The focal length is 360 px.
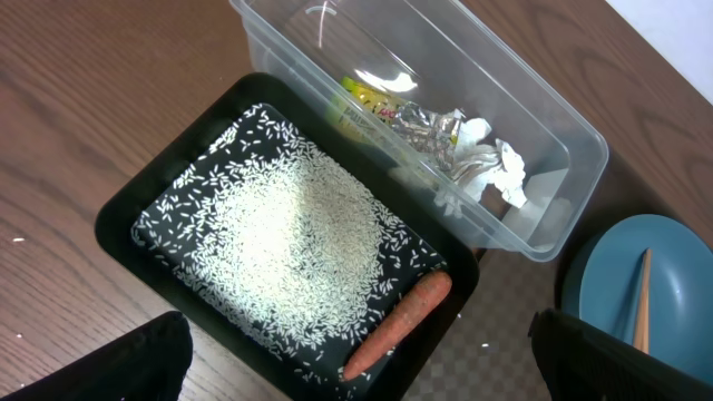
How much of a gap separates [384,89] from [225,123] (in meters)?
0.159

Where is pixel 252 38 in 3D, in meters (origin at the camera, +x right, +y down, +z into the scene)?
(-0.083, -0.127, 0.281)

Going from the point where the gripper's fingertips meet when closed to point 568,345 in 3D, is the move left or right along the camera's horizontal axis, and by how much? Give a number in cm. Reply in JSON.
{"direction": "right", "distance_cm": 4.8}

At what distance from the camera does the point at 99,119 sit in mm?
302

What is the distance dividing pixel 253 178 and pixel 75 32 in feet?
0.639

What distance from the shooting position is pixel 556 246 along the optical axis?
0.917ft

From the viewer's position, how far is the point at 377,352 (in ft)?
1.019

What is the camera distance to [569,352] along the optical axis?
3.17 inches

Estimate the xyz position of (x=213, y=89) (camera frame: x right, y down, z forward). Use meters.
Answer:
(-0.133, -0.102, 0.328)

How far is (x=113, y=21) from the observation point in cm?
31.6

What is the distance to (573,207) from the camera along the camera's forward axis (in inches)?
11.71

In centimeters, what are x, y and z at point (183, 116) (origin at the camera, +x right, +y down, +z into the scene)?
(-15.6, -7.5, 31.8)

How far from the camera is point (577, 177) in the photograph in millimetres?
321

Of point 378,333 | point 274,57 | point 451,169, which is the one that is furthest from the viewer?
point 451,169

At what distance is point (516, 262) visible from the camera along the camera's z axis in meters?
0.379

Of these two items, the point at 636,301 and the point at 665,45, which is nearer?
the point at 636,301

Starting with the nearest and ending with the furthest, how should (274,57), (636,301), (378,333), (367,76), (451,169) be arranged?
1. (274,57)
2. (378,333)
3. (451,169)
4. (367,76)
5. (636,301)

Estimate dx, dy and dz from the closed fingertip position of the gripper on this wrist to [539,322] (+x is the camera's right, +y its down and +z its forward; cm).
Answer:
(4.9, -0.1, 0.1)

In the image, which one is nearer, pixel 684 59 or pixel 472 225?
pixel 472 225

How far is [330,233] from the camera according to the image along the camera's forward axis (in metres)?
0.333

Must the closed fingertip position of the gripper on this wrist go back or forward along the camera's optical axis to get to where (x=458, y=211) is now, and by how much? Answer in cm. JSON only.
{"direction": "forward", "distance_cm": 19.7}

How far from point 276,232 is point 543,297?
283 millimetres

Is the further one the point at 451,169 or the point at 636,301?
the point at 636,301

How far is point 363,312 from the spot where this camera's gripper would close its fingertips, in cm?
24.4

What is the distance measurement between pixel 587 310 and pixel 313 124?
0.347m

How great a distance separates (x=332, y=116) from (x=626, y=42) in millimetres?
437

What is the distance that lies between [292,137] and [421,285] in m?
0.181
